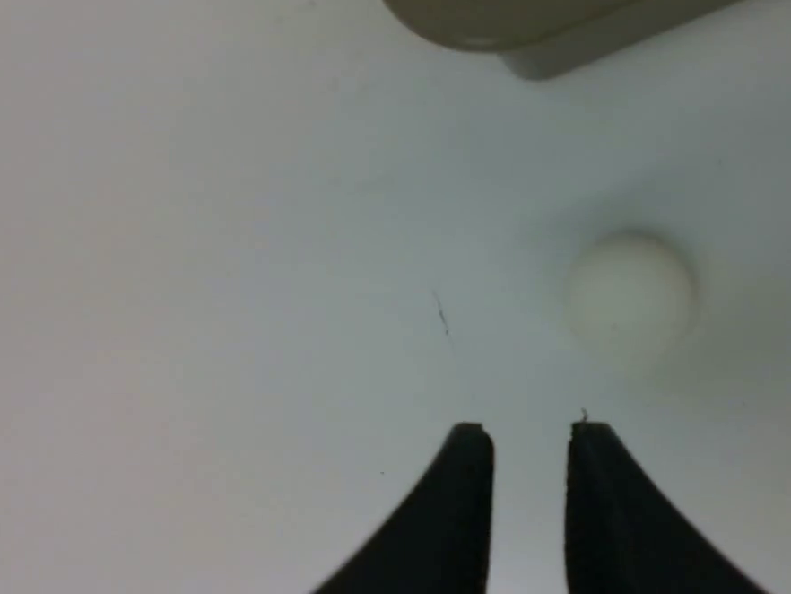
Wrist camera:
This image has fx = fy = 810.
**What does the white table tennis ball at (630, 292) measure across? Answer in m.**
0.045

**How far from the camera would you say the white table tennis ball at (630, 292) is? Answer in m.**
0.276

